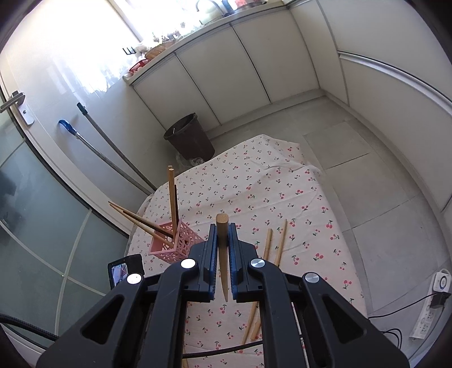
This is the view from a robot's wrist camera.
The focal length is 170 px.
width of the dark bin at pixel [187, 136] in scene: 214 mm
